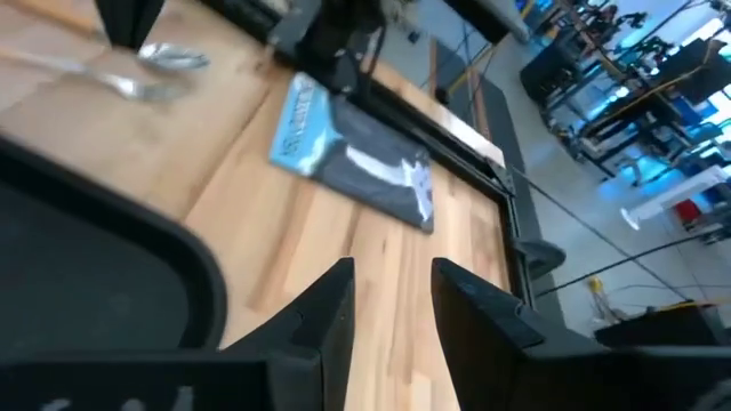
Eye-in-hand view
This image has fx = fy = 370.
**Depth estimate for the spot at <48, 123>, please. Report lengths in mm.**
269 millimetres

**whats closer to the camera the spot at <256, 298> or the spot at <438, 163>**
the spot at <256, 298>

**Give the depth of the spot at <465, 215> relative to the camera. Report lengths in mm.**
526 millimetres

